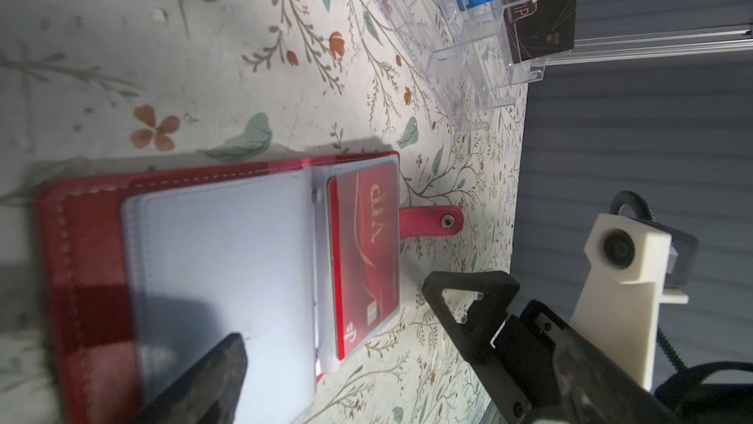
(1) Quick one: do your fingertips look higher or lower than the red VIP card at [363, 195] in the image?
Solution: Lower.
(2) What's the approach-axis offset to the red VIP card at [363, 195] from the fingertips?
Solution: Approximately 7.3 centimeters.
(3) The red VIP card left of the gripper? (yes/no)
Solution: Yes.
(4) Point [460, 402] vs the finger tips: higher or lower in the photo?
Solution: Lower.
